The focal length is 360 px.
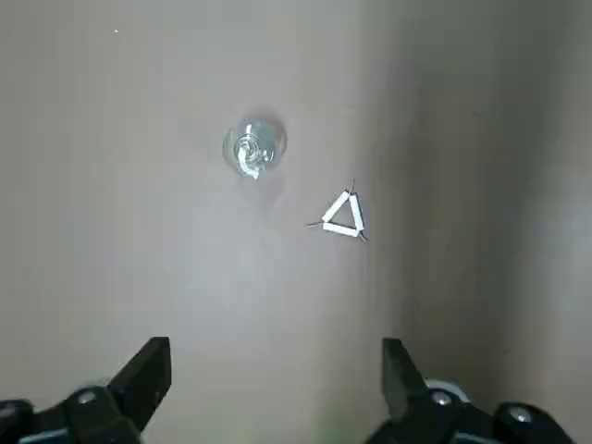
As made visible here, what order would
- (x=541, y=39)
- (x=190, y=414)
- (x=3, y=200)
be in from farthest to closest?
(x=190, y=414) > (x=3, y=200) > (x=541, y=39)

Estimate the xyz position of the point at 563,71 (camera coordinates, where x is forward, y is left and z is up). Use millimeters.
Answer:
(505, -378, 221)

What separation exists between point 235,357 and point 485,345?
1.396 feet

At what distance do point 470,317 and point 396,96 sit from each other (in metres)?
0.375

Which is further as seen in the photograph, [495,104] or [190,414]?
[190,414]

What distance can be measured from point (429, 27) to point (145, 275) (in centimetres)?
58.0

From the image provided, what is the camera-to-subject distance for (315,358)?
0.618 m

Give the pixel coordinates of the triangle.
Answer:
[341, 228]

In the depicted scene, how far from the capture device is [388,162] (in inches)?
21.40

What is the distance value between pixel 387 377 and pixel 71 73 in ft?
2.046

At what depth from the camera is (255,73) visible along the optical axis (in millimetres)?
526

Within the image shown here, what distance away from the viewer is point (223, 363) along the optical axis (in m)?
0.630

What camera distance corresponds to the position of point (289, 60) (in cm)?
52.0

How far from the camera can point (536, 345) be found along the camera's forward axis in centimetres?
59.4

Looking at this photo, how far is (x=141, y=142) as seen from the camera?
0.555 m

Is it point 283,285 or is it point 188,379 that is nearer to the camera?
point 283,285

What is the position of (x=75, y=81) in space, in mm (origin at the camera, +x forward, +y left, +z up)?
(541, 338, 221)

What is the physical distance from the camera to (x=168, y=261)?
59.4 centimetres
